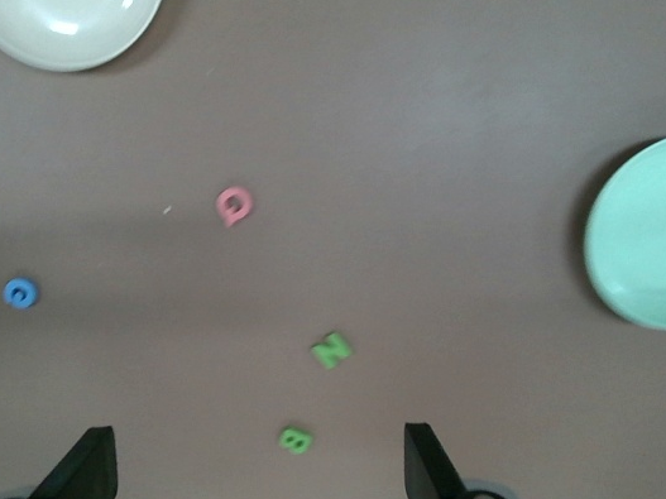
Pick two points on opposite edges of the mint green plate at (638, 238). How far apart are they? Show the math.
Physical size ≈ 17.2 cm
Edge pixels: (638, 154), (638, 324)
Size in the image = 324 - 154 = 170 px
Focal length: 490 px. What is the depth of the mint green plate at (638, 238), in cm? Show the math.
Distance = focal length · physical size / size in the image = 490 · 17.2 / 170 = 49.6 cm
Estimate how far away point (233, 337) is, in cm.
53.2
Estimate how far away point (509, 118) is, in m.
0.49
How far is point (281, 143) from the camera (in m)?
0.49
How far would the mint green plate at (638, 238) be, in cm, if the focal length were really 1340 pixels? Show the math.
Distance = focal length · physical size / size in the image = 1340 · 17.2 / 170 = 135.6 cm
